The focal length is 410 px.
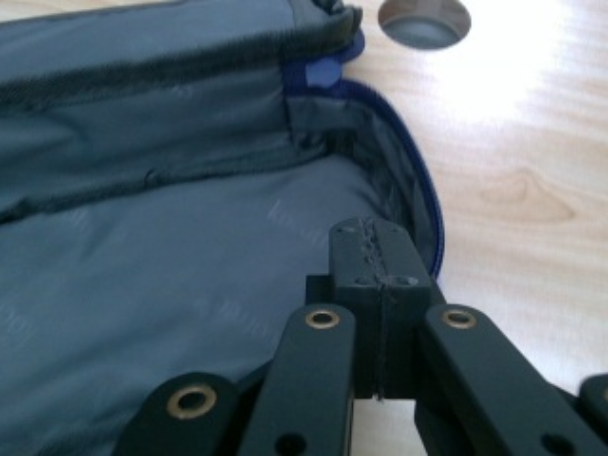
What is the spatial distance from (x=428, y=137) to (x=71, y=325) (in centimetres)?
15.9

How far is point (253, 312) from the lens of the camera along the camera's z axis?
0.488 feet

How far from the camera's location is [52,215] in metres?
0.17

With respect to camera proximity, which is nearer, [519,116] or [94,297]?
[94,297]

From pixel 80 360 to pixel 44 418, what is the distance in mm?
26

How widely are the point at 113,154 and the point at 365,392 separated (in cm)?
13.9

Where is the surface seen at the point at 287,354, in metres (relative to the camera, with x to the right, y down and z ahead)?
(-0.002, 0.019, 0.063)

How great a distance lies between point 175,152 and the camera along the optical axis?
6.79 inches

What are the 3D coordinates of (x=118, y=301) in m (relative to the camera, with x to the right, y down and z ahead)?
(-0.065, 0.026, 0.150)

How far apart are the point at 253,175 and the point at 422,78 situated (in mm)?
98

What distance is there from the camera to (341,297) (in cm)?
7.9

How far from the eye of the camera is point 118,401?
0.12 meters

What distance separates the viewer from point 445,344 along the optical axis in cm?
6.4

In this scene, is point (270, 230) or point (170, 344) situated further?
point (270, 230)

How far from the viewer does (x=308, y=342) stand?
0.07 meters

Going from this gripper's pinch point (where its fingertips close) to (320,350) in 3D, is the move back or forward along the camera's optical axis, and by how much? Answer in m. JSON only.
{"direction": "back", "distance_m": 0.048}

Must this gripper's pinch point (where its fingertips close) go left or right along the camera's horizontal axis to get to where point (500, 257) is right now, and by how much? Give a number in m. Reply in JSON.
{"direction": "right", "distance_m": 0.061}

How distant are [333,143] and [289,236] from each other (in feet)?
0.14

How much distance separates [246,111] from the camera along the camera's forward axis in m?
0.16

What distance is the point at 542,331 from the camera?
0.14m

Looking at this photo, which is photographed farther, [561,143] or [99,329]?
[561,143]

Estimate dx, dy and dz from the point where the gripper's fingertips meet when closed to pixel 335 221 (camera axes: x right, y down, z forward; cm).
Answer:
(-0.4, -0.9, 5.5)

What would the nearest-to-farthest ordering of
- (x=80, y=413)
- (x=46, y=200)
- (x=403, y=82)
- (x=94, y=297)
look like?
(x=80, y=413) < (x=94, y=297) < (x=46, y=200) < (x=403, y=82)

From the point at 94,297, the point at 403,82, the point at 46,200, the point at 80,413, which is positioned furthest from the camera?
the point at 403,82

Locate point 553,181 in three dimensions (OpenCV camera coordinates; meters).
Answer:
(0.107, -0.020, 0.169)

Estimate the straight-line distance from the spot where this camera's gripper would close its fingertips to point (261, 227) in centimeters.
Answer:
6.5

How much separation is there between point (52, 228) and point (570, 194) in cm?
21.3
